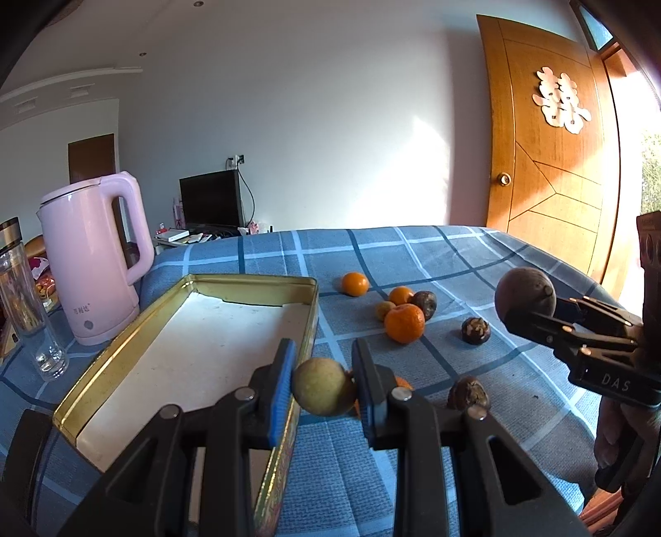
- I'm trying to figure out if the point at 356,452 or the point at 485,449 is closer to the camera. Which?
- the point at 485,449
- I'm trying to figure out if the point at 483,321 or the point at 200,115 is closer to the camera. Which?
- the point at 483,321
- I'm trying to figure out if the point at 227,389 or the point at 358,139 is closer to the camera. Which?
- the point at 227,389
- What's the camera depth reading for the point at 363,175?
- 135.5 cm
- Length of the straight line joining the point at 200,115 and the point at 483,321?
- 247.4 cm
